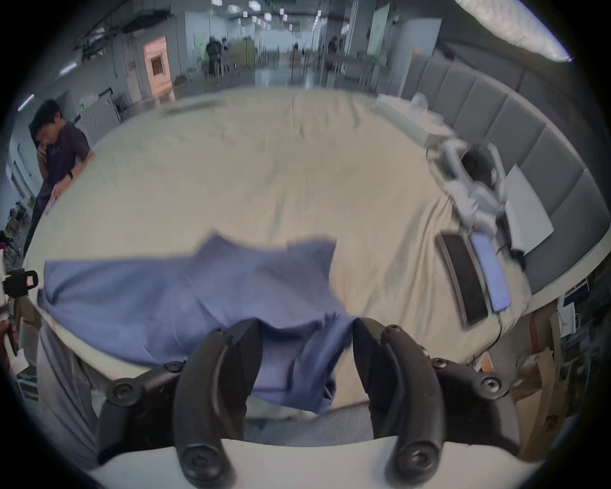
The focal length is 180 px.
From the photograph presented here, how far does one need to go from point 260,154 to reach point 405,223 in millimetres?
291

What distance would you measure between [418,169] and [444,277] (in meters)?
0.278

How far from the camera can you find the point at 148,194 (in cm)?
24.9

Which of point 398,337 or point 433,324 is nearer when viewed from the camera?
point 398,337

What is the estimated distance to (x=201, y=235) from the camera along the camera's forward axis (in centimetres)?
21.8

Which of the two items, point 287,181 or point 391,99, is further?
point 391,99

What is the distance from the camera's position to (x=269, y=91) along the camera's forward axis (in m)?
0.603

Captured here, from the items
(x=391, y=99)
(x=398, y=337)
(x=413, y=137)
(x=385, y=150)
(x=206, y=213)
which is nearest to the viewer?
(x=398, y=337)

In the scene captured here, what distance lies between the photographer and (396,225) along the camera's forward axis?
258mm

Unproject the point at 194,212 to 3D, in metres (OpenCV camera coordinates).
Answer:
(-0.165, -0.048, 0.236)

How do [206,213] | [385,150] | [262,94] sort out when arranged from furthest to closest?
[262,94] > [385,150] > [206,213]

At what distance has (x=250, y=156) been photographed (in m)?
0.314

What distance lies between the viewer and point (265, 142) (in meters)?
0.344

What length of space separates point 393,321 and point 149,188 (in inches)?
18.09

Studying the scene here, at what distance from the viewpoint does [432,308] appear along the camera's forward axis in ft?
0.635

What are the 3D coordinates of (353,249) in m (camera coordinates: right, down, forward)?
(0.063, 0.006, 0.229)

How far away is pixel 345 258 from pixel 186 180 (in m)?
0.302

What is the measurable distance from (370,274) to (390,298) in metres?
0.039

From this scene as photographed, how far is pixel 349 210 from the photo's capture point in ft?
0.865

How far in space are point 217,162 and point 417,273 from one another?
38.8cm

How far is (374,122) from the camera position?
47.8 centimetres

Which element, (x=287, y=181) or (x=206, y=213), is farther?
(x=287, y=181)

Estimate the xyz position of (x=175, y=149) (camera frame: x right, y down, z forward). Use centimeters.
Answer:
(-31.4, -23.0, 32.5)
